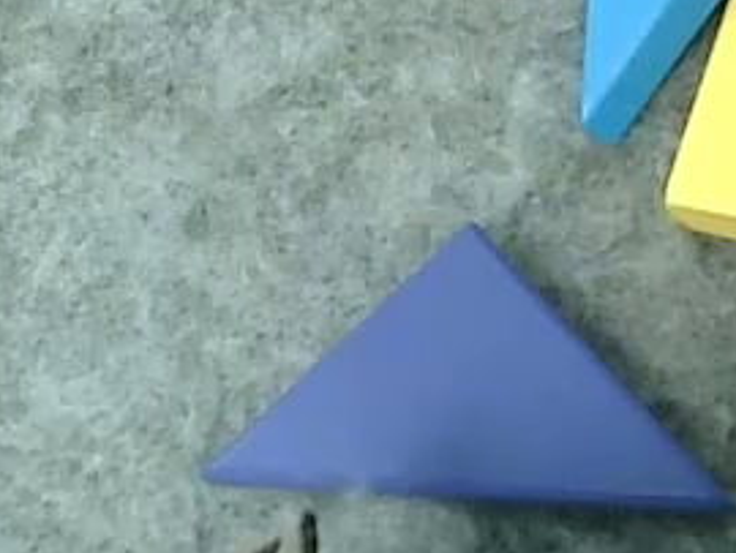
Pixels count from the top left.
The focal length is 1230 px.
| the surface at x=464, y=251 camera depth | 0.154 m |
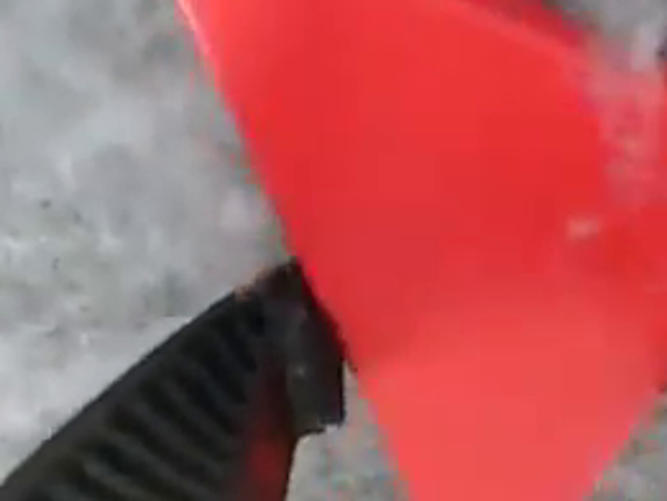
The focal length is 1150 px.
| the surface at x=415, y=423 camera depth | 0.120 m |
